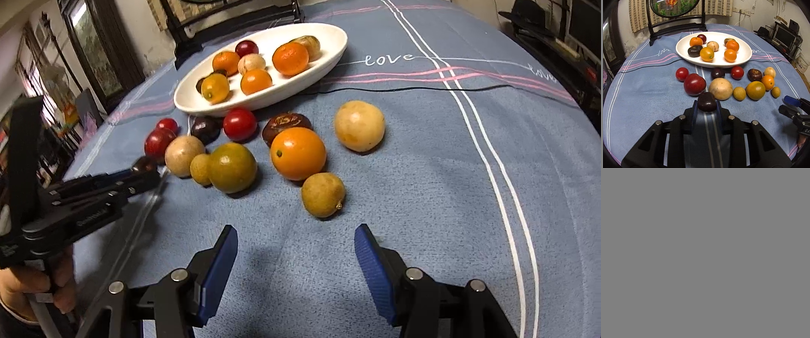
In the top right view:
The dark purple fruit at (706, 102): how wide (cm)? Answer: roughly 2.6 cm
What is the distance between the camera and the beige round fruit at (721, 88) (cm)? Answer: roughly 13.2 cm
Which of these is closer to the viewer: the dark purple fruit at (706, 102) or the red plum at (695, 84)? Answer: the dark purple fruit
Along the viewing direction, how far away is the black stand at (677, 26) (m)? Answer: roughly 0.380 m
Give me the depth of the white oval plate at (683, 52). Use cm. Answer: roughly 23.4 cm
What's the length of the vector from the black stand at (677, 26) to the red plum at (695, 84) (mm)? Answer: roughly 460 mm
